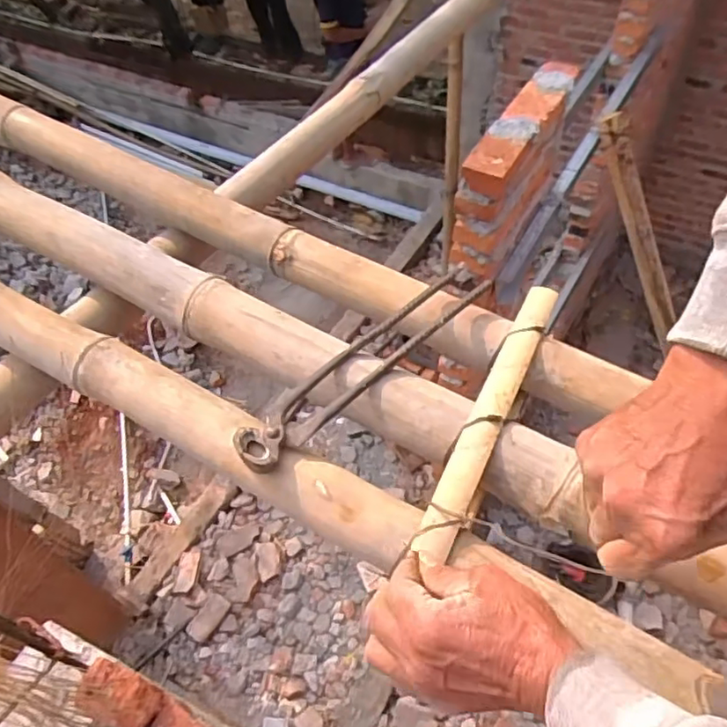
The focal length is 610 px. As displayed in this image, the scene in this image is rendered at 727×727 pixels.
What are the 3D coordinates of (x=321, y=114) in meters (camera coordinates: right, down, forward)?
(-0.070, -0.417, 1.024)

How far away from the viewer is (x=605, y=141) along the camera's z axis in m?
1.74

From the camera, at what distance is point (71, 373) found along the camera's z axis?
2.077 feet

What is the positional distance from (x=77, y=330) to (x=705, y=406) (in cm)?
59.4

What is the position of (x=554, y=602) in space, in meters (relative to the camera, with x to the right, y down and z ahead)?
(0.150, 0.187, 0.477)

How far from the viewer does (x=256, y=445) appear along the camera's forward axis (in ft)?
1.82

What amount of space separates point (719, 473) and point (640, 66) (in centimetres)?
209.7

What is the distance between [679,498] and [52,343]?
0.59m

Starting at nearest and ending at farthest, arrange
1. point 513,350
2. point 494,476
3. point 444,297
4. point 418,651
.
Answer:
1. point 418,651
2. point 494,476
3. point 513,350
4. point 444,297

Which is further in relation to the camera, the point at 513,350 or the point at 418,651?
the point at 513,350

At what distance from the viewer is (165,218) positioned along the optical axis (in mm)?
828

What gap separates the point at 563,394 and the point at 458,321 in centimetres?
13.2

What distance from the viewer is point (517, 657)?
14.39 inches

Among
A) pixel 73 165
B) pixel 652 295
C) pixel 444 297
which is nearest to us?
pixel 444 297

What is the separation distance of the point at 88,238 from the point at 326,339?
0.33 m

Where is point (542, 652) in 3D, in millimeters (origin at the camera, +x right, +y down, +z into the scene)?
(106, 172, 362)

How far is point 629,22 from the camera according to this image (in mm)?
1944

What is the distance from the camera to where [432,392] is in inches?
23.03

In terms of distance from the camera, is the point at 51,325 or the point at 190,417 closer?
the point at 190,417

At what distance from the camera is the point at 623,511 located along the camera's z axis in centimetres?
33.2

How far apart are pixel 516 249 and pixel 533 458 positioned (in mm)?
1002

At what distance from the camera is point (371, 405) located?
589 mm

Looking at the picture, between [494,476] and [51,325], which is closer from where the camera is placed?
[494,476]
